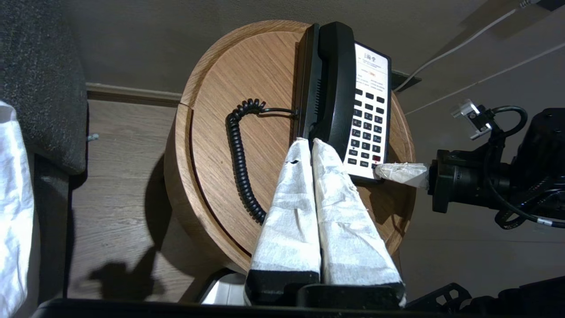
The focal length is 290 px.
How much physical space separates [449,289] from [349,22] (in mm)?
654

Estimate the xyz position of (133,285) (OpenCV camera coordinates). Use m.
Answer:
(-0.439, 0.349, 0.811)

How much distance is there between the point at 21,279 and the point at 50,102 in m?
0.238

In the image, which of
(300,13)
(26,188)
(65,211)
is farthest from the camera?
(65,211)

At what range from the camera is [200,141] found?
14.05 inches

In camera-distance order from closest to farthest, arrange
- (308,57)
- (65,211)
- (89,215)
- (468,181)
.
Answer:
1. (468,181)
2. (308,57)
3. (65,211)
4. (89,215)

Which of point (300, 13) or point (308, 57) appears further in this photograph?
point (300, 13)

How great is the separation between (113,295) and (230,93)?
0.722 m

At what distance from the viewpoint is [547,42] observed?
0.773 meters

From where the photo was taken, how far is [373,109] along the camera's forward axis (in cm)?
44.9

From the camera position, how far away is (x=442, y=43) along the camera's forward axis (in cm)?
72.0

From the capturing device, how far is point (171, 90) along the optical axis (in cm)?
85.5

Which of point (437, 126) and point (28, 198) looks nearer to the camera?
point (28, 198)

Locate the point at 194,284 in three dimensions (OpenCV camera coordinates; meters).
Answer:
(-0.285, 0.375, 0.888)

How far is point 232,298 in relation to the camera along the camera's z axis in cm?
64.1

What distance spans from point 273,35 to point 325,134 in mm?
199

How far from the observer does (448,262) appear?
102.4cm

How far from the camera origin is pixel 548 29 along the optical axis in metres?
0.719

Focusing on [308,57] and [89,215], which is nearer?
[308,57]

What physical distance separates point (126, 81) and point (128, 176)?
0.927ft

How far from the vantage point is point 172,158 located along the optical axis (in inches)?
13.70

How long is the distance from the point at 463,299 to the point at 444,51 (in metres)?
0.617

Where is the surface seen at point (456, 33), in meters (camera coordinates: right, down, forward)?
(0.406, -0.311, 0.684)
